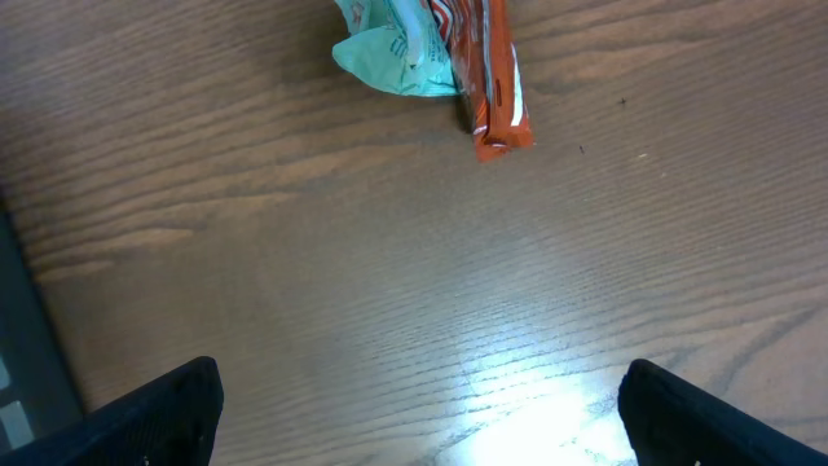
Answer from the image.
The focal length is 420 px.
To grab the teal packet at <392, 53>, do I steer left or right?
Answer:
Easy: left.
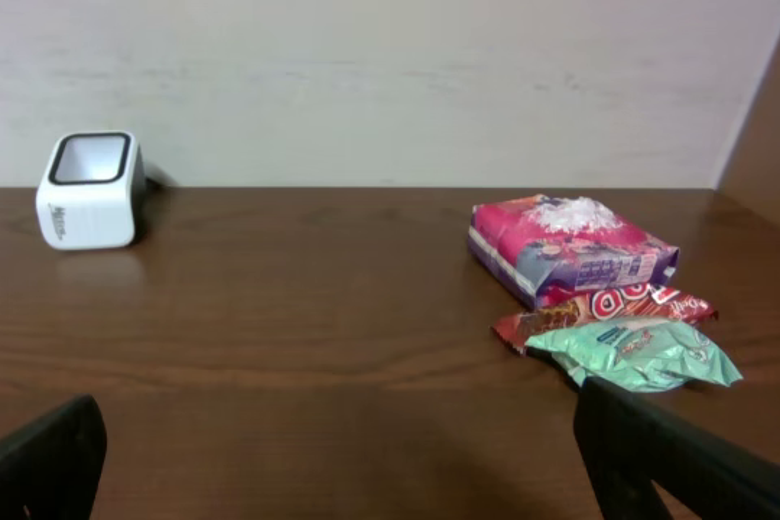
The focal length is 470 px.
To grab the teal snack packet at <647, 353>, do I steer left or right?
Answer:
Easy: right.
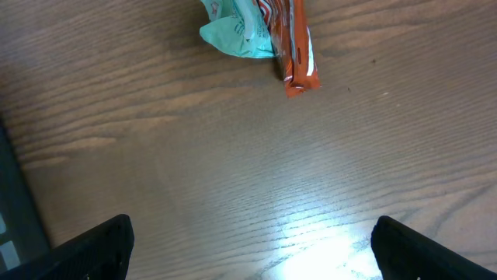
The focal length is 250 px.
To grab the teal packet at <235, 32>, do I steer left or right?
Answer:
Easy: left.
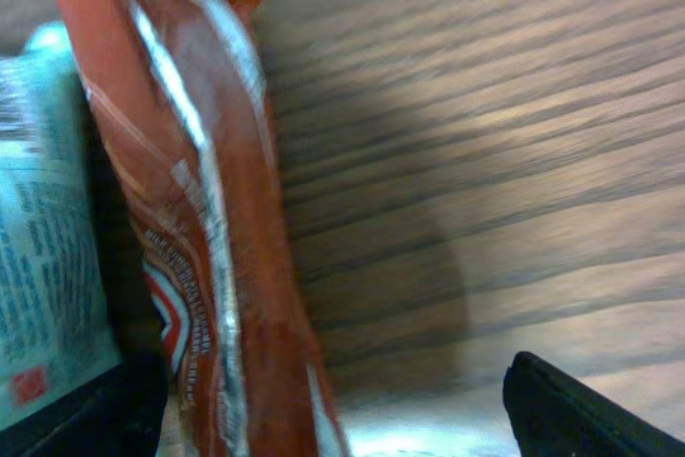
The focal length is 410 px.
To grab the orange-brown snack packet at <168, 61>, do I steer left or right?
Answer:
Easy: left.
